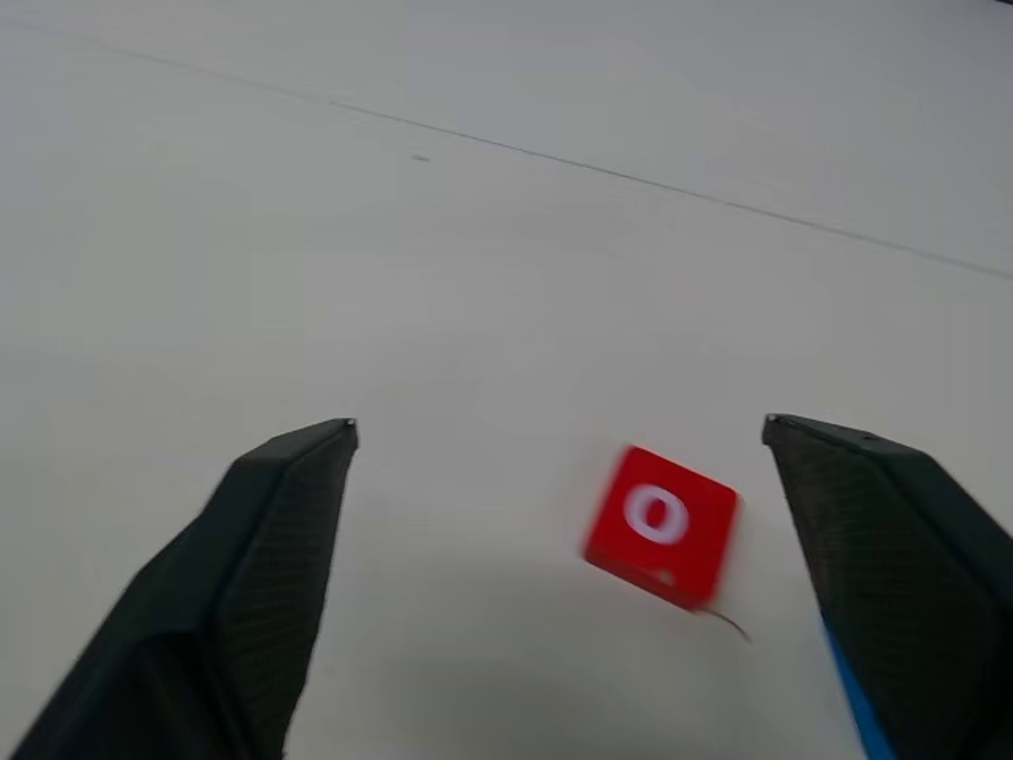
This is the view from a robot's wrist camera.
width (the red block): 0.031 metres
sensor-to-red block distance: 0.153 metres
